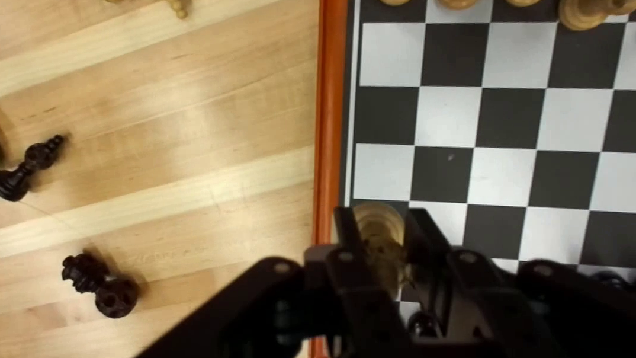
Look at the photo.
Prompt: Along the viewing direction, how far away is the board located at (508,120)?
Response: Looks like 29.1 cm.

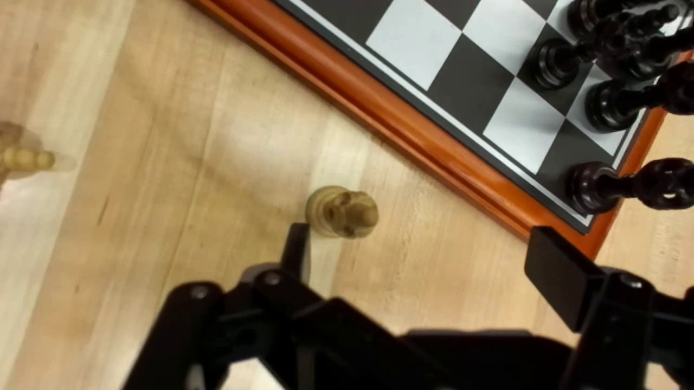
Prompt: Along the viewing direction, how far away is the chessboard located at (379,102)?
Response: Looks like 20.3 cm.

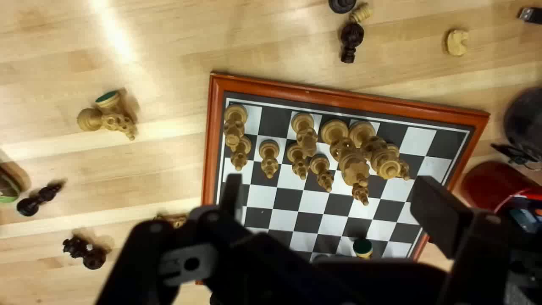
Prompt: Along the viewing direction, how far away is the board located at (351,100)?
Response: Looks like 40.2 cm.

